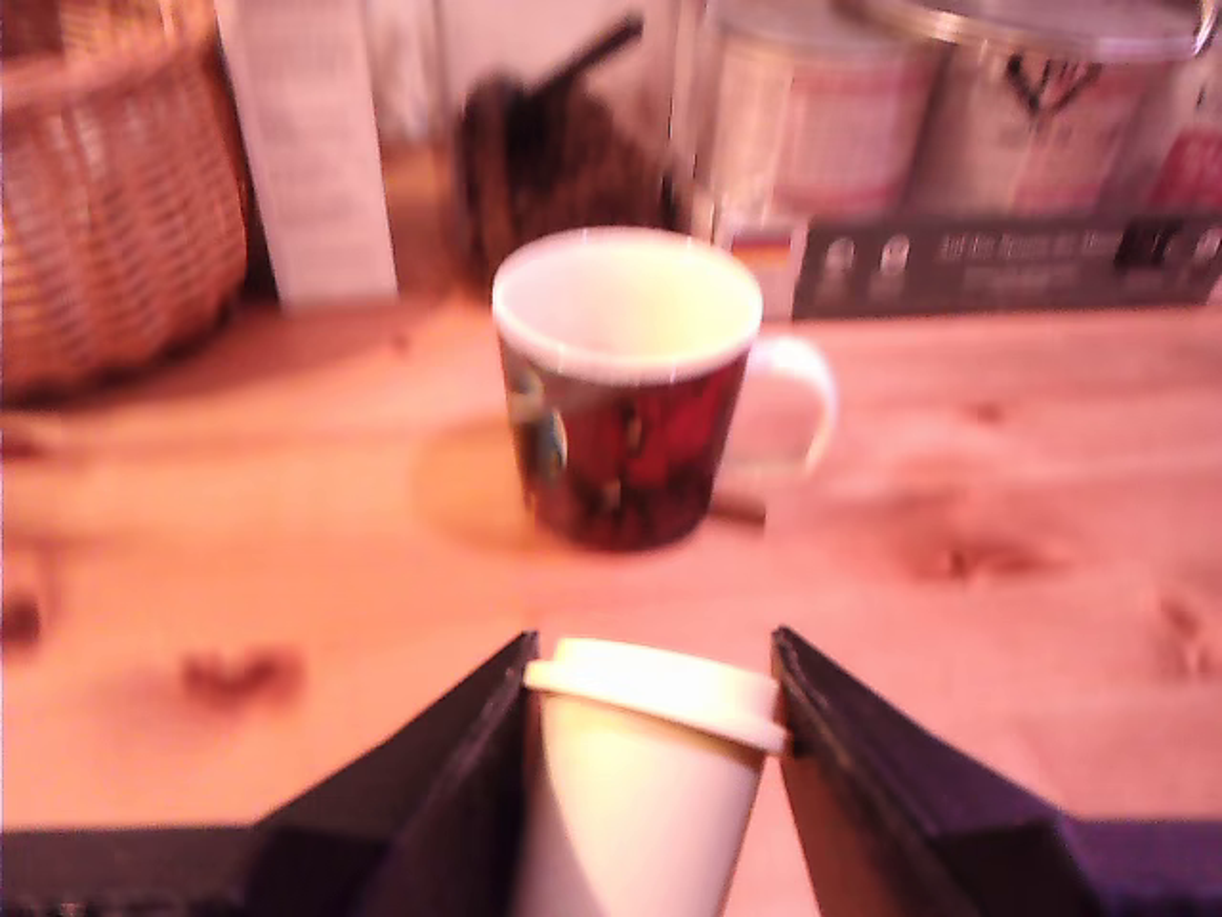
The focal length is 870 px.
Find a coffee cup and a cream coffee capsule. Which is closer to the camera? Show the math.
Coffee cup: at (621, 411), depth ≈ 24.6 cm
Cream coffee capsule: at (636, 810), depth ≈ 9.2 cm
Compare the depths: 9.2 < 24.6
Closer: cream coffee capsule
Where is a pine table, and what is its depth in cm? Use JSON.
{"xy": [1070, 497], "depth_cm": 32.2}
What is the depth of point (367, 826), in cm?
7.9
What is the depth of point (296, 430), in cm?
33.2
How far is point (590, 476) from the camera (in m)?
0.266
